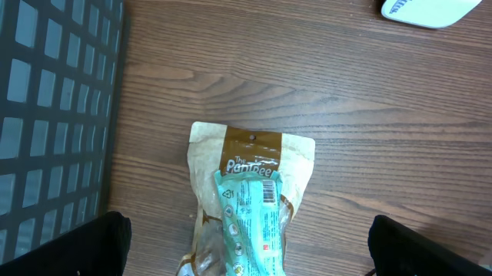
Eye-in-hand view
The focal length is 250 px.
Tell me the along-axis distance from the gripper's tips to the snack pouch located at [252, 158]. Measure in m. About 0.180 meters
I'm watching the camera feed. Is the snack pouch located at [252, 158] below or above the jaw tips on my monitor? Above
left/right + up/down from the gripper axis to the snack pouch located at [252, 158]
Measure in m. 0.007 meters right and 0.076 meters down
